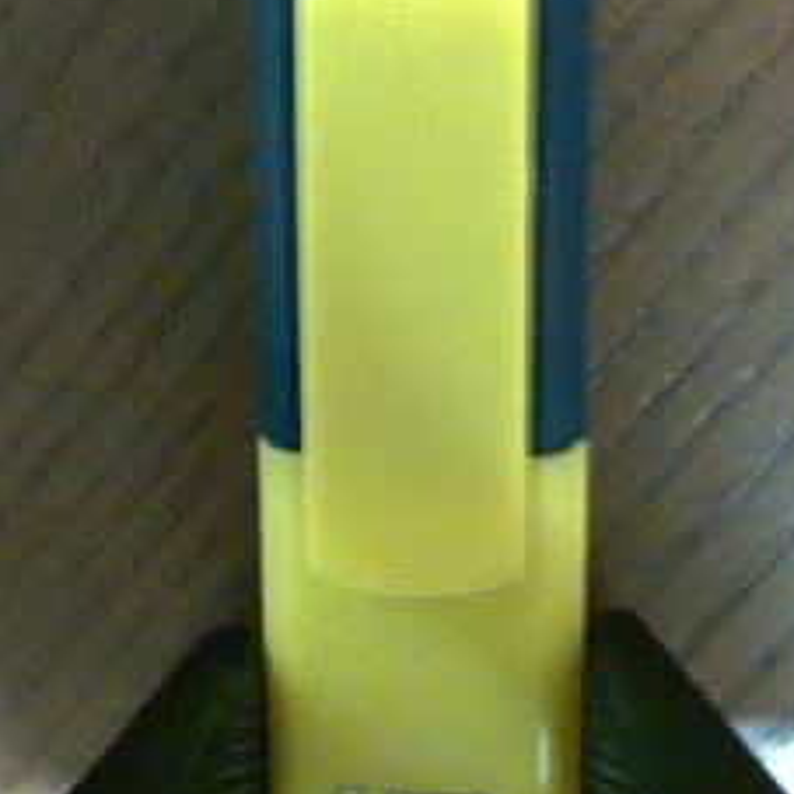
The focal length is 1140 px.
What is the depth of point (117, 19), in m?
0.09
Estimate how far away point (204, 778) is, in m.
0.07
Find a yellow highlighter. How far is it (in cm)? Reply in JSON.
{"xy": [421, 68], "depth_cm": 7.4}
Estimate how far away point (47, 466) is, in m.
0.10
